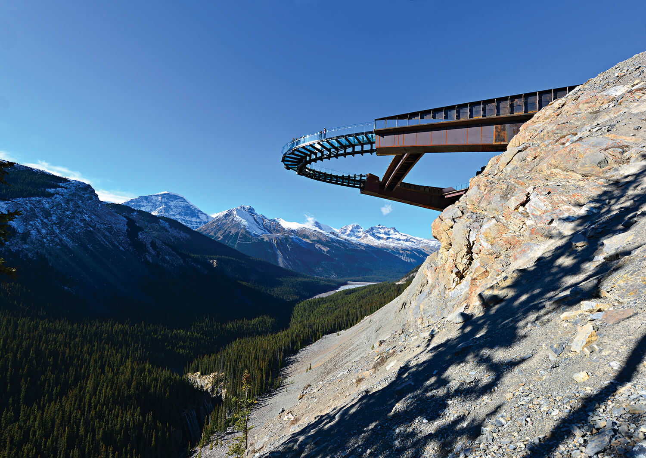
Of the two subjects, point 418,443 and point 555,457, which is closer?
point 555,457

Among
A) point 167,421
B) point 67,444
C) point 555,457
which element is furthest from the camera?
point 167,421

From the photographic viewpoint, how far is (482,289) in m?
17.0

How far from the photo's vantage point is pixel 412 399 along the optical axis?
10.2 metres

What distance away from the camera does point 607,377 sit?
571cm

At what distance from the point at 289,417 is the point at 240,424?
42.8 feet

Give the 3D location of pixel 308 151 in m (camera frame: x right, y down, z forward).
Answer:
(-1.75, -9.40, 31.67)

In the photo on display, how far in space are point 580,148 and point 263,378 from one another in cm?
5985

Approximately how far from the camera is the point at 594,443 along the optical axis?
4402mm

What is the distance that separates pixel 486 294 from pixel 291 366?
59.9 meters

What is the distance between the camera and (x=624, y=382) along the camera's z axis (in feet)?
17.4

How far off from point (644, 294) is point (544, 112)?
22487 mm

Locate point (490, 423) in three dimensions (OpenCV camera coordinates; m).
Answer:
(4.17, 4.84, 6.50)

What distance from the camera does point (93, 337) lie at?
72188 millimetres

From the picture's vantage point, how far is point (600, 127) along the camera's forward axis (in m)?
17.6

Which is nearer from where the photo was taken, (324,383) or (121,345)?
(324,383)

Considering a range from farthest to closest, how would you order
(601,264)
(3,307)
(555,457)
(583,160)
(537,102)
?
(3,307) → (537,102) → (583,160) → (601,264) → (555,457)

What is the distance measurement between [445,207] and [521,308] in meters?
27.2

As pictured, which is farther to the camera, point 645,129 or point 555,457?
point 645,129

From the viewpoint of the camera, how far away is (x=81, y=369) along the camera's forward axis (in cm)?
5478

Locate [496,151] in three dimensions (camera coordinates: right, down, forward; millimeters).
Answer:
(17335, -7733, 26062)

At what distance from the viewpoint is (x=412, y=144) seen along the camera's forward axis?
1048 inches

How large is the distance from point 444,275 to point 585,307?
696 inches
